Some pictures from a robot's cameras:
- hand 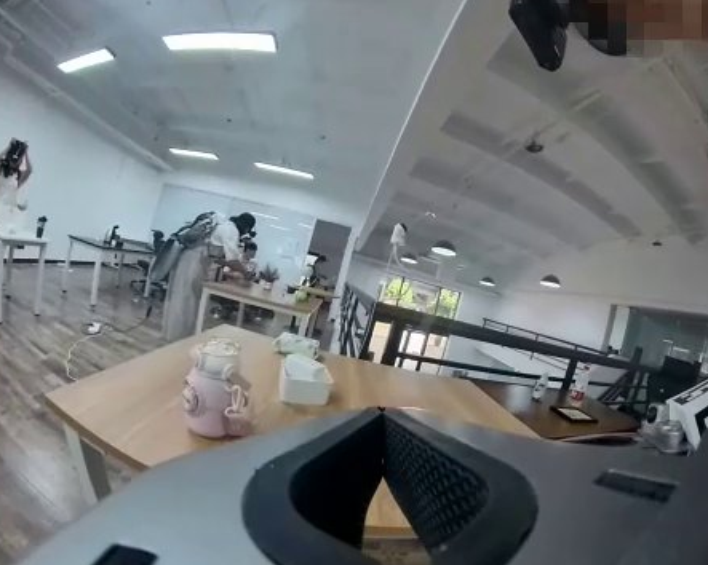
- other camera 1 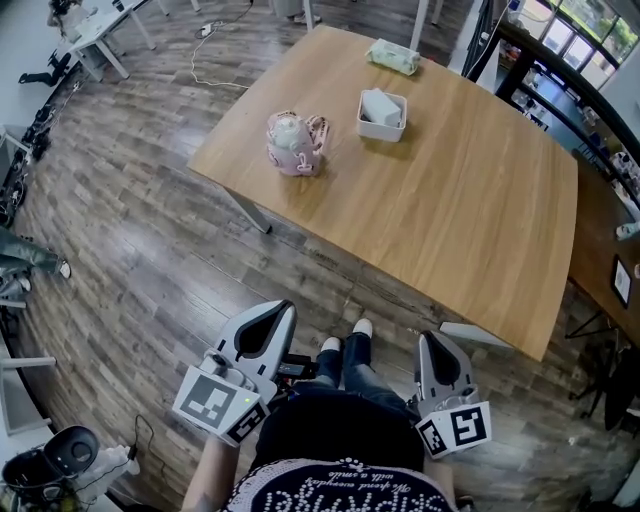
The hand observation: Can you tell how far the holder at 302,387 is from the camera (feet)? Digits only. 1.8
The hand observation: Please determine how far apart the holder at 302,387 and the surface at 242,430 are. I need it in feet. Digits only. 0.7
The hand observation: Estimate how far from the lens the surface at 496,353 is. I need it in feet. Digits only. 18.0
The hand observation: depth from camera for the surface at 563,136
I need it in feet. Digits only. 6.3
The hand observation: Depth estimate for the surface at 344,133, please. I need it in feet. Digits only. 13.7
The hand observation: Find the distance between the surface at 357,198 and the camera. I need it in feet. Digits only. 18.0
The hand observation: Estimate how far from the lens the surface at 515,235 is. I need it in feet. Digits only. 17.3
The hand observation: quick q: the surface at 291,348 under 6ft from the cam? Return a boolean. True
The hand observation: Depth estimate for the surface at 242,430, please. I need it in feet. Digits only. 1.2
